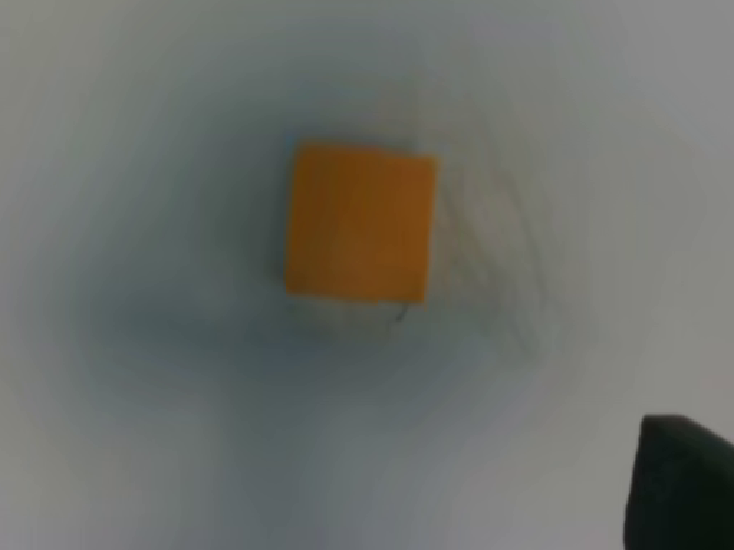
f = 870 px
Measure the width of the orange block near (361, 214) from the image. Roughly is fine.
Roughly 4 centimetres.
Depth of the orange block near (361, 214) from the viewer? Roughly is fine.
About 23 centimetres.
